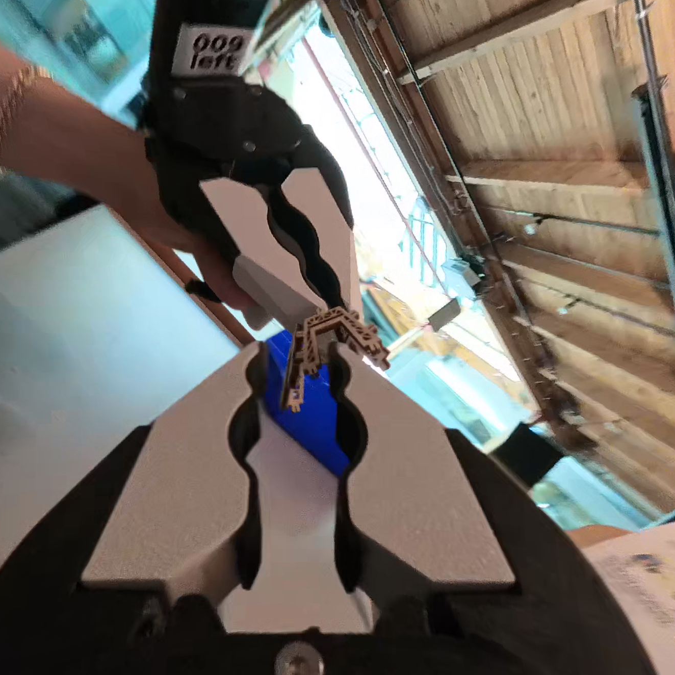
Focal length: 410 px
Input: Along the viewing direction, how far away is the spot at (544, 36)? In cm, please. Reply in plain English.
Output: Looking through the camera, the spot at (544, 36) is about 349.3 centimetres away.
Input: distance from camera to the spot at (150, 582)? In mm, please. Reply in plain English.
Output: In this image, the depth of the spot at (150, 582) is roughly 56 millimetres.
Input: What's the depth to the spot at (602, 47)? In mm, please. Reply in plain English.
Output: The range from the camera to the spot at (602, 47) is 3178 millimetres.
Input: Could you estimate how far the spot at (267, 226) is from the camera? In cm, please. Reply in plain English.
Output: The spot at (267, 226) lies at roughly 18.6 centimetres from the camera.
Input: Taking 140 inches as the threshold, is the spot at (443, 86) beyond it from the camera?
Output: Yes.
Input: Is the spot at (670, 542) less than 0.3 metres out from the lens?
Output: No.
